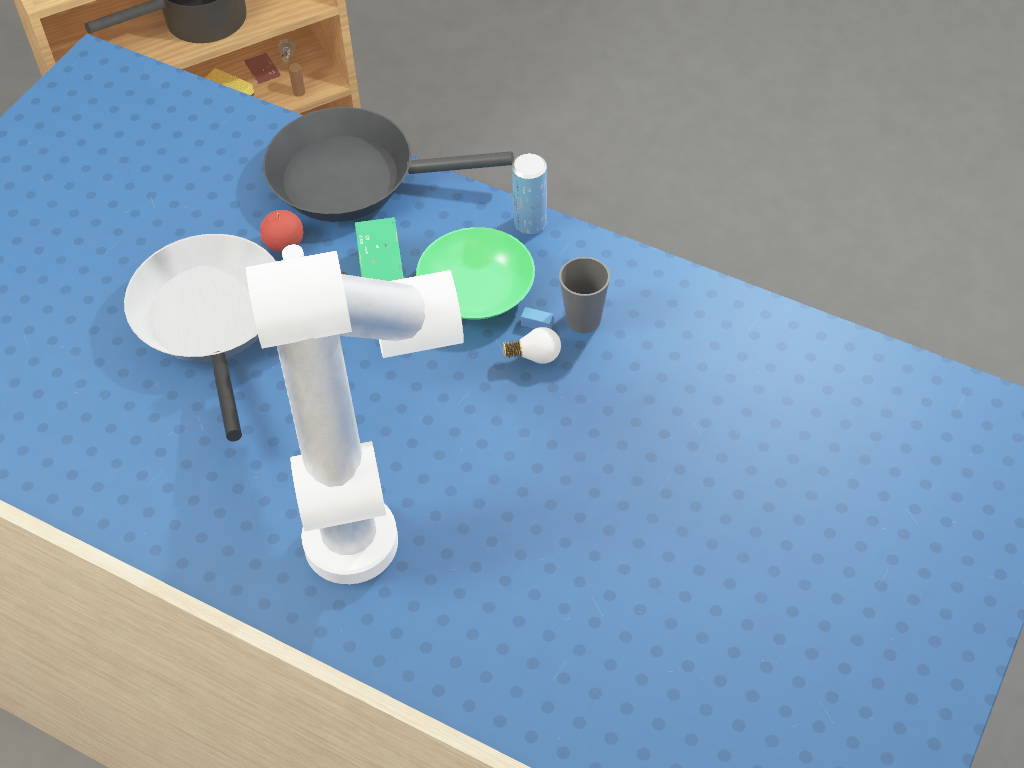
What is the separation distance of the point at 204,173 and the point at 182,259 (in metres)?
0.205

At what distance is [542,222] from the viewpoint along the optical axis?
234.4cm

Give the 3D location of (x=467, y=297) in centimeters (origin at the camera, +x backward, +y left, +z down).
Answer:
(-228.3, 6.8, -13.3)

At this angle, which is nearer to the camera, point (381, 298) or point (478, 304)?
point (381, 298)

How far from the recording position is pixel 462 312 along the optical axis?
226.0 cm

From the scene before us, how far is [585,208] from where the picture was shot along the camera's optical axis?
3.639m

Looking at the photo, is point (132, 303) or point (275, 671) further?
point (132, 303)

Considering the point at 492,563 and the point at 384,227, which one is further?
the point at 384,227

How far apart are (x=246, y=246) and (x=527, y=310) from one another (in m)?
0.452

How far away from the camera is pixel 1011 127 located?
12.350ft

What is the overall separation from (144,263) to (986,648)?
1.339m

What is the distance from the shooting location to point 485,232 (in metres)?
2.315

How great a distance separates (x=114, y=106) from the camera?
8.390ft

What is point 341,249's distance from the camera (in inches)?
92.62

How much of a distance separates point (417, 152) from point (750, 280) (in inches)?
35.84

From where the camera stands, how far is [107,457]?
6.993 feet

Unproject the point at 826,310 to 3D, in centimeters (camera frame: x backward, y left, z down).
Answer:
(-343.4, -72.5, -16.9)
